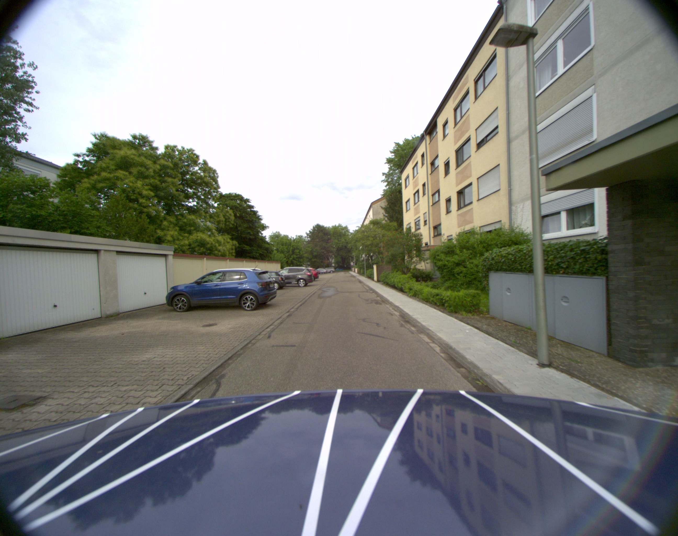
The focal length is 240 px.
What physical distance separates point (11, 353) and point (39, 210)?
1011cm

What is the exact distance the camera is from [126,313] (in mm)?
8903

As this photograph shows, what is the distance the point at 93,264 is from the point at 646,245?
12.7 meters

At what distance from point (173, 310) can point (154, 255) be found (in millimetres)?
3030

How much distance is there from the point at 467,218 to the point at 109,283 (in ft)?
56.8

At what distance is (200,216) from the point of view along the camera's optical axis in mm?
22615

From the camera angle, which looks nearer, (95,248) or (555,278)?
(555,278)

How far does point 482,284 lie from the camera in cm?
601

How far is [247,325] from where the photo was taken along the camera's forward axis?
282 inches

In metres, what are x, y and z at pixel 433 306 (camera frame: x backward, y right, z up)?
(-7.84, 3.08, -1.19)

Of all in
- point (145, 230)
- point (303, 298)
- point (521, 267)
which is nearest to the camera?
point (521, 267)

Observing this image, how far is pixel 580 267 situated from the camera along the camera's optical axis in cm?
350

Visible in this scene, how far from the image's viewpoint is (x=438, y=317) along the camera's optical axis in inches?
274

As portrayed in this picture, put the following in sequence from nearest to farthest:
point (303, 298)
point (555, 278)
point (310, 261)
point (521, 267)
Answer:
point (555, 278), point (521, 267), point (303, 298), point (310, 261)

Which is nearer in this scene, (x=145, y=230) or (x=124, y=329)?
(x=124, y=329)

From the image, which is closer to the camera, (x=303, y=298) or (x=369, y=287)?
(x=303, y=298)

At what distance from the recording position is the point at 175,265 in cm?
1174

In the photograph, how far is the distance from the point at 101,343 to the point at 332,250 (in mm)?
71596

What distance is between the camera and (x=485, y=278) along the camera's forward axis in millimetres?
5817

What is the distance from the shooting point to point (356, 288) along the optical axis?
18.2 meters

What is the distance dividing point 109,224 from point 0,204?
17.1ft

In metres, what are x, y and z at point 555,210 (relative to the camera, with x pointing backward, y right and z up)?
(-8.55, 7.75, 2.14)

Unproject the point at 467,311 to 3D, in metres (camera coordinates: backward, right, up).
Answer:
(-6.18, 3.31, -1.04)
